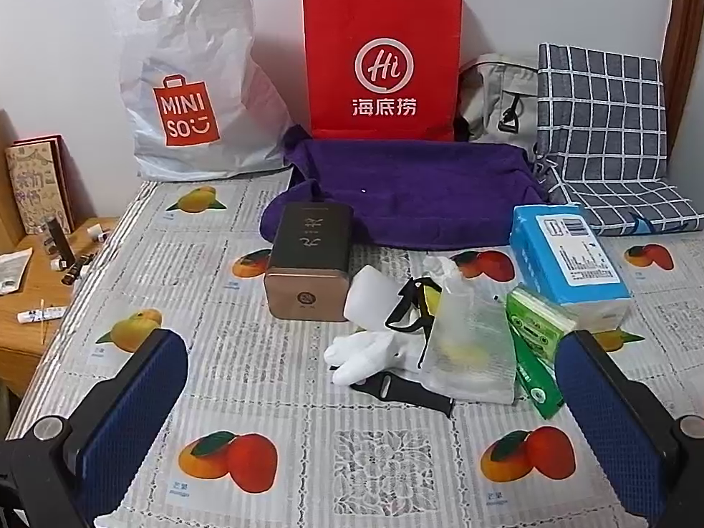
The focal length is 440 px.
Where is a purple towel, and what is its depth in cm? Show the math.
Location: (413, 193)
Edge pixels: (294, 184), (545, 199)
Size in pixels = √((545 - 294)² + (199 - 184)²) = 251 px
Real size ≈ 33.5 cm
Distance = focal length · real size / size in pixels = 440 · 33.5 / 251 = 58.7 cm
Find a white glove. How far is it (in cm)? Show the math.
Location: (362, 354)
Edge pixels: (327, 364), (425, 341)
Size in pixels = √((425 - 327)² + (364 - 341)²) = 101 px
Real size ≈ 8.6 cm
Distance = focal length · real size / size in pixels = 440 · 8.6 / 101 = 37.5 cm
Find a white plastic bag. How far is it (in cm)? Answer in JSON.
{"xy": [206, 112], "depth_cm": 55.6}
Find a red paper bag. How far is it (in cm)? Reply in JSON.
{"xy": [381, 44], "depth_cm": 60.5}
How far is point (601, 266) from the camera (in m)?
0.418
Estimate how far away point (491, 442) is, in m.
0.323
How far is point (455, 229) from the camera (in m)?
0.519
